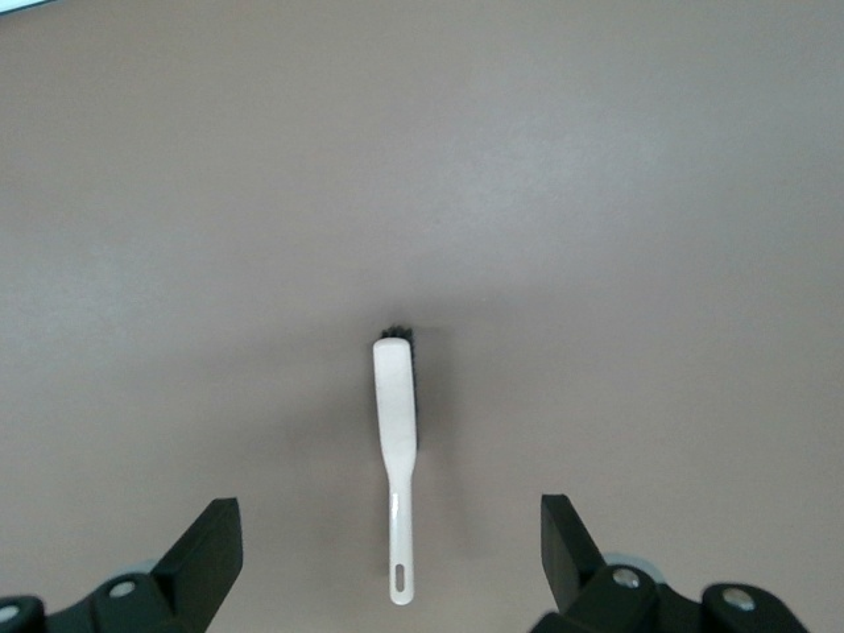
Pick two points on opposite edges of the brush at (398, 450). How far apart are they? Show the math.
True size ≈ 27.8 cm
Endpoints: (392, 336), (406, 602)
Size in pixels = sqrt((406 - 392)^2 + (602 - 336)^2) = 266 px
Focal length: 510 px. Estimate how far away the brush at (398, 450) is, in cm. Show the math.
Depth = focal length * true size / size in pixels = 510 * 27.8 / 266 = 53.3 cm
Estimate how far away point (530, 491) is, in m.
0.59
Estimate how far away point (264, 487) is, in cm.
60.8
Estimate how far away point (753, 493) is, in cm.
57.2
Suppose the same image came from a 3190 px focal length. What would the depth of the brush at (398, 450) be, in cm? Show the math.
Depth = focal length * true size / size in pixels = 3190 * 27.8 / 266 = 333.4 cm
